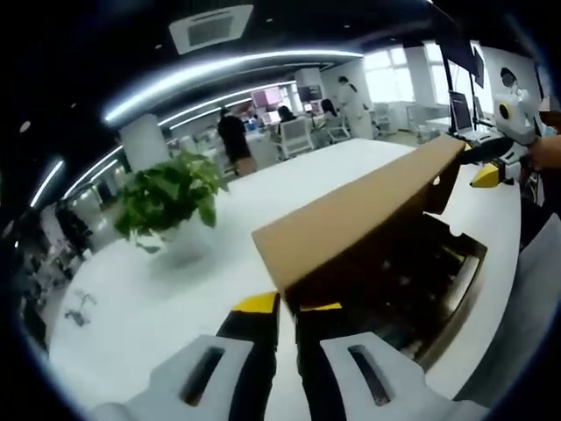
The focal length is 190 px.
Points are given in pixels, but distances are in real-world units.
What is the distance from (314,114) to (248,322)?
4096 millimetres

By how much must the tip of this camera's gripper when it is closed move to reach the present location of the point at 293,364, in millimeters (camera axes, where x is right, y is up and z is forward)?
(11, -179, 79)

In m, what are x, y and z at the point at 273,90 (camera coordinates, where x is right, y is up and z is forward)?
(-0.258, 2.282, 3.045)

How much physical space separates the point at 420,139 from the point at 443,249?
269.9cm

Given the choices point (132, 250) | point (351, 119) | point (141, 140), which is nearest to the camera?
point (132, 250)

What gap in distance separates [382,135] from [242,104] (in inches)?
165.77

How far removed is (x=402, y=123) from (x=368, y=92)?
4.647 ft

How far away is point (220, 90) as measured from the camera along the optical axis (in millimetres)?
4730

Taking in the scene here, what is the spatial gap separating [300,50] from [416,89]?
10.059 feet

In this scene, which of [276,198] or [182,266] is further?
[276,198]

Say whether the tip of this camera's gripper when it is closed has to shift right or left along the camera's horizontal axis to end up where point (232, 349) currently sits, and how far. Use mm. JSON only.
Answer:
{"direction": "left", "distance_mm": 17}

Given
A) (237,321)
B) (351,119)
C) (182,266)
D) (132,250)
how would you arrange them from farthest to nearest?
(351,119)
(132,250)
(182,266)
(237,321)

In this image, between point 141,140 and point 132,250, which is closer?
point 132,250

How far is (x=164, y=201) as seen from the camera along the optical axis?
349 mm

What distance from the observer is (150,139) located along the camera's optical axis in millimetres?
3901

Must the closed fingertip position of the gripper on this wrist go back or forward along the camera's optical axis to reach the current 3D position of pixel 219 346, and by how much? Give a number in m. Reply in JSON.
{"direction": "back", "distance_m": 0.073}

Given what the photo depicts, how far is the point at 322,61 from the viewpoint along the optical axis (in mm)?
4540

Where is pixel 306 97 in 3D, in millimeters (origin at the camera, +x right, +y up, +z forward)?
(396, 2317, 3348)

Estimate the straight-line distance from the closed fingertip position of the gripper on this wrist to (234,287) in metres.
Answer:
0.29

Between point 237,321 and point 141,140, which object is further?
point 141,140

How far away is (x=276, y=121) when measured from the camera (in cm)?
320.7

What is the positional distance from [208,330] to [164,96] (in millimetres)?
5440

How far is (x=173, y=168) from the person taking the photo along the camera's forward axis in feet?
1.15

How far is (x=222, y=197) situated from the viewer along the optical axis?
85.3cm

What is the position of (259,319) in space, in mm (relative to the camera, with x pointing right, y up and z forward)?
(-13, -51, 75)

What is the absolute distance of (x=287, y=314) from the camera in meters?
0.29

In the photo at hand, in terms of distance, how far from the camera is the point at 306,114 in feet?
11.72
